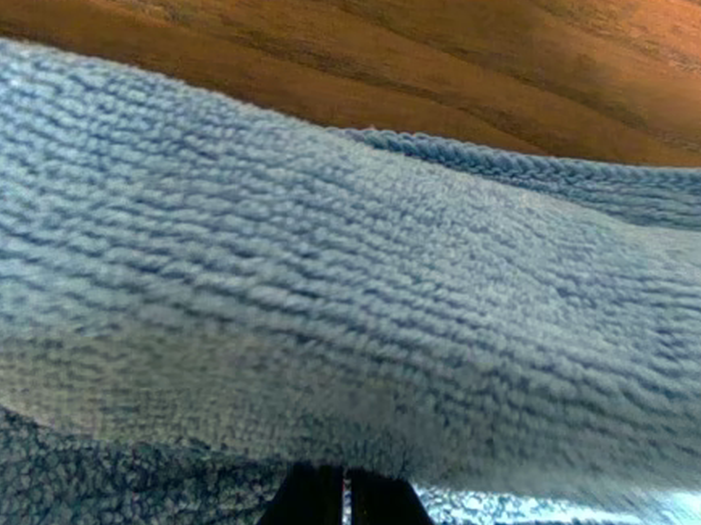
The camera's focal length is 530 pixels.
The camera sees point 553,165 at a depth of 9.9 cm.
The camera sees point 149,150 at a depth of 7.1 cm.
The camera sees point 452,255 at a depth of 8.5 cm.
The camera sees point 207,451 at a depth of 8.5 cm.
